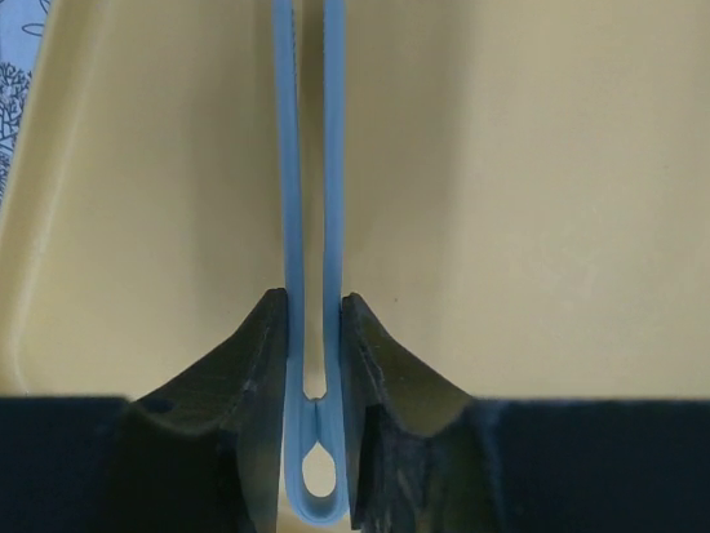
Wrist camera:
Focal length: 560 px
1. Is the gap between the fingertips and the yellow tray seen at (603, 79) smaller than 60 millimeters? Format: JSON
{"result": false}
